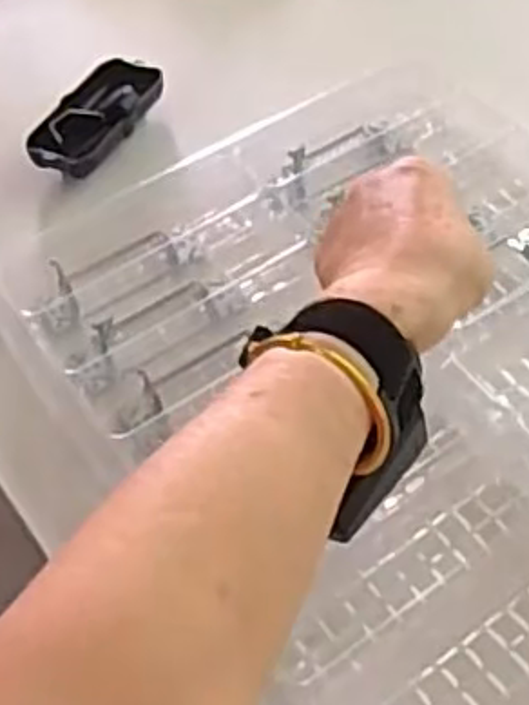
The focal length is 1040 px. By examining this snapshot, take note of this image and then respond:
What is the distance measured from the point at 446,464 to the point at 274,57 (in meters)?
0.39

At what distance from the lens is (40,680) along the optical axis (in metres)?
0.29

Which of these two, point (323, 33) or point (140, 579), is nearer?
point (140, 579)

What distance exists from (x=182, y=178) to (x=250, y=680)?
0.40 metres

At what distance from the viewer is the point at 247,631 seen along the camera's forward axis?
336 mm

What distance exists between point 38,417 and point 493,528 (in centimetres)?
25.6

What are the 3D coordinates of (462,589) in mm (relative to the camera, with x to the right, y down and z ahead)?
(93, 109, 493)

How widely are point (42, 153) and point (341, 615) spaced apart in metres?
0.36

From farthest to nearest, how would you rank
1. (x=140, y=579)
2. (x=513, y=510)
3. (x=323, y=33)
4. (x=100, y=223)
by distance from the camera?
(x=323, y=33) → (x=100, y=223) → (x=513, y=510) → (x=140, y=579)

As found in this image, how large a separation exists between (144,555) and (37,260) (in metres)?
0.37

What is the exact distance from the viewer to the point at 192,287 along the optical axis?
620mm

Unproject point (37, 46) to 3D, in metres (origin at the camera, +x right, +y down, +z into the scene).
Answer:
(-0.179, -0.241, 0.803)

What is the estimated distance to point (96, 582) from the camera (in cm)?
31.5

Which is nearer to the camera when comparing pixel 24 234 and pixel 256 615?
pixel 256 615

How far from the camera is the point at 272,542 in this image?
0.35m

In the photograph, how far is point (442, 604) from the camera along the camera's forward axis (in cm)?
48.9

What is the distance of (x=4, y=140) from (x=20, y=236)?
97 millimetres

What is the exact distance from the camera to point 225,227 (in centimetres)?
64.6

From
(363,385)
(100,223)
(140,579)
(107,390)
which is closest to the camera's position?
(140,579)

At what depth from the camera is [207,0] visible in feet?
2.69

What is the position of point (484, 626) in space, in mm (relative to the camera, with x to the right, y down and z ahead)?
(100, 122, 481)

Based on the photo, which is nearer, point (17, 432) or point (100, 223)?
point (17, 432)

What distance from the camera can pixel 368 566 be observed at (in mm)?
506
